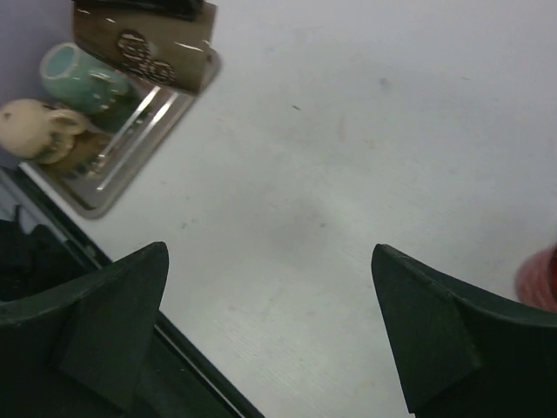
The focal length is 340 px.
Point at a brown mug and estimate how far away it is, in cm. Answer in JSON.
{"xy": [163, 50], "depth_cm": 22.8}
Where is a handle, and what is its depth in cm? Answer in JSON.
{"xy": [58, 117], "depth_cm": 54.7}
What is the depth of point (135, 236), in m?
0.509
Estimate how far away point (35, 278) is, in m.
0.453
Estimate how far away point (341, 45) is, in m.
0.516
